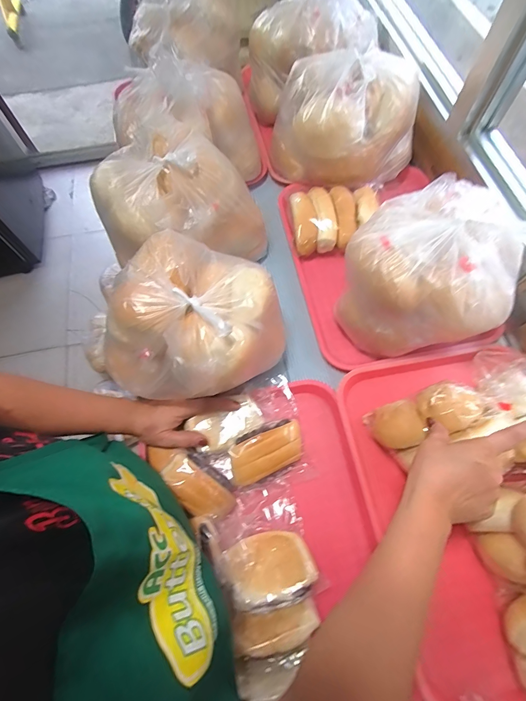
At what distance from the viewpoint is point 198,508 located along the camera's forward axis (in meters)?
0.44

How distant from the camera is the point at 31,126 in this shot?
6.701 feet

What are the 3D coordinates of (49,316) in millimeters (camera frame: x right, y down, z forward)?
(-916, -144, 1463)

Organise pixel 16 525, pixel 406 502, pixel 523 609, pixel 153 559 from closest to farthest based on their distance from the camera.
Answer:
pixel 16 525, pixel 153 559, pixel 406 502, pixel 523 609

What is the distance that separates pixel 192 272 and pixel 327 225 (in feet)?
0.96

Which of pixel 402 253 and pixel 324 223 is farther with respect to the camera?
pixel 324 223

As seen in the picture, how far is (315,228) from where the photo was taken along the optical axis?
0.60 metres

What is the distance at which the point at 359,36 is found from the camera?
1.966 ft

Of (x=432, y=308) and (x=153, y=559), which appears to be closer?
(x=153, y=559)

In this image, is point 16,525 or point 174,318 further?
point 174,318

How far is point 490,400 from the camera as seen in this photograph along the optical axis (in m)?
0.40

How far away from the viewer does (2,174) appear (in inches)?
66.74

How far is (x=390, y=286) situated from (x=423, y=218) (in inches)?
4.02

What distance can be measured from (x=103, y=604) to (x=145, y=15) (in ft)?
3.11

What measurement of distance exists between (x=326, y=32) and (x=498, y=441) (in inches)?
29.61

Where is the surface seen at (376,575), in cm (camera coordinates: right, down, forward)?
(10.2, 20.1, 30.5)

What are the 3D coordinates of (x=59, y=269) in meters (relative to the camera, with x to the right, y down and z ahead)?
(-0.901, -0.358, 1.512)

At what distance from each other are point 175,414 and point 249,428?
0.345 feet

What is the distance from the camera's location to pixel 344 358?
0.56 meters

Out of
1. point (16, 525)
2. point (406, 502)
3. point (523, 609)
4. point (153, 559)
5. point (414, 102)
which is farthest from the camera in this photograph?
point (414, 102)

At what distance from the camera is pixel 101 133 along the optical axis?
1.91 metres

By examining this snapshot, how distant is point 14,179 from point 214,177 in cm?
178.0

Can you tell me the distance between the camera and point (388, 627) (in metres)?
0.28
